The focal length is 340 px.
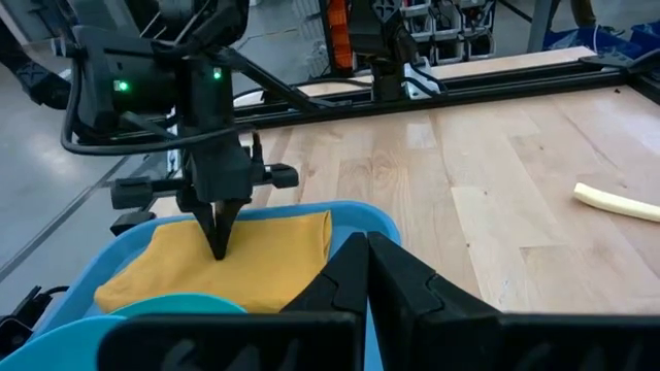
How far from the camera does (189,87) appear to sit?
296 millimetres

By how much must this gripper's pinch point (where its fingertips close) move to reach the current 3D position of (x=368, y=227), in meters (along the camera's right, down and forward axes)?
(0.030, 0.024, 0.256)

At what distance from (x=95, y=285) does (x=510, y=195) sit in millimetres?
474

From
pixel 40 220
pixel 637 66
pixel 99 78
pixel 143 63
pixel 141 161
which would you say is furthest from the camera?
pixel 141 161

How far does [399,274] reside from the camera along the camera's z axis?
0.074m

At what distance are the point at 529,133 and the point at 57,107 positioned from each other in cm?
79.5

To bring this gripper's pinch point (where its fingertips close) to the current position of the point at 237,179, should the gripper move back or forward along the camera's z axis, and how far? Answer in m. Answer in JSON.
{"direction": "forward", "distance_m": 0.186}

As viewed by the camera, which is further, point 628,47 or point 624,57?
point 628,47

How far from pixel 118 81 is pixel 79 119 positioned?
49 millimetres

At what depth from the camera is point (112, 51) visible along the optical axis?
25.8 cm

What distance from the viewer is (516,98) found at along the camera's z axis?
1.751 feet

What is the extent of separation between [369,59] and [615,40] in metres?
2.444

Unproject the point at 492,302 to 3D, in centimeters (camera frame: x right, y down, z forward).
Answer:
(13.7, 9.8, 28.3)

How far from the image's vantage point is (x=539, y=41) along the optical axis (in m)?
2.138

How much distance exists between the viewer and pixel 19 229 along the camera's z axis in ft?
6.530

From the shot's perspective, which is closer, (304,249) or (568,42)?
(304,249)

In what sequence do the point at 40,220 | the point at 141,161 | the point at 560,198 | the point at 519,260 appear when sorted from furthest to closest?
1. the point at 141,161
2. the point at 40,220
3. the point at 560,198
4. the point at 519,260

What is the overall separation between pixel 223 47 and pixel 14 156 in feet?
12.161

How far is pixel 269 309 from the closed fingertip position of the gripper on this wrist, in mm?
227

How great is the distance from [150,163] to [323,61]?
148.0 centimetres

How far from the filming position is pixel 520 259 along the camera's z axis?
0.310 metres

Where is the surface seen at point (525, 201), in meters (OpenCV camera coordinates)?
(0.212, 0.015, 0.363)

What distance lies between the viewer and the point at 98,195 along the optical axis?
2.160 metres

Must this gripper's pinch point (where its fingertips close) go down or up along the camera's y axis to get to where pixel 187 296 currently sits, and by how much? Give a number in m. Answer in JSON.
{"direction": "down", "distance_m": 0.078}

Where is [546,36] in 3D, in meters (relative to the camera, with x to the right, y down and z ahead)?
(1.393, -0.986, 2.150)

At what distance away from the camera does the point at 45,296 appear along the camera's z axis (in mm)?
347

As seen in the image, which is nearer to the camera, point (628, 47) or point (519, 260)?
point (519, 260)
